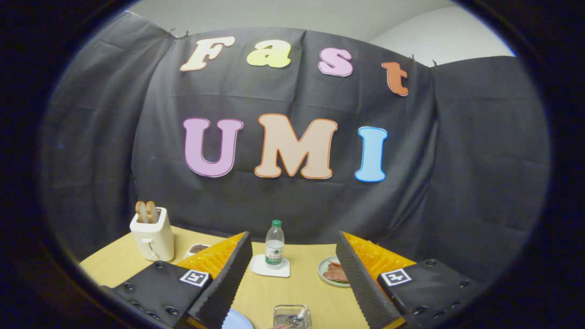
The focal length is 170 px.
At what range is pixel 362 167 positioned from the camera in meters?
0.802

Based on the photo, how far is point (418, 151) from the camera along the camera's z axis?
0.792 meters

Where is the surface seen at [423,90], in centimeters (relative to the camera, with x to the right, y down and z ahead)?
(87.5, -58.1, 82.8)

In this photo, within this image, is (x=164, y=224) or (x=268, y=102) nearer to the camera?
(x=164, y=224)

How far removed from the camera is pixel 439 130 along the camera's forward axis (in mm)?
797

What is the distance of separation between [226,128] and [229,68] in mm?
373

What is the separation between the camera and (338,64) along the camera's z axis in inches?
30.67

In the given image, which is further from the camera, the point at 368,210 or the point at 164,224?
the point at 368,210

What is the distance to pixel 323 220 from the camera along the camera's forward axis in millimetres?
791

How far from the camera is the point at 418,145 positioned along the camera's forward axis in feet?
2.608

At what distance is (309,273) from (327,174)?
490 mm

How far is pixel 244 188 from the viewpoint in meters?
0.759

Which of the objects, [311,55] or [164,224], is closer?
[164,224]

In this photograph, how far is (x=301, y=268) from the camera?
0.523 m

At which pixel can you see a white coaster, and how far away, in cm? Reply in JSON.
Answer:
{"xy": [270, 267], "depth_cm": 49.2}

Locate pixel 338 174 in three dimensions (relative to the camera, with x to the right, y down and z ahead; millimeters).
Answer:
(212, 52, 793)

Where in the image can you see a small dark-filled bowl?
(198, 248)

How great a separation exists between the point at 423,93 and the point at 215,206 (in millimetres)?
1460

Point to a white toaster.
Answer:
(152, 238)

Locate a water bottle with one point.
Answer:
(274, 243)

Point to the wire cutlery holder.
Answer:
(292, 320)

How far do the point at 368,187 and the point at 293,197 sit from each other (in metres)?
0.374
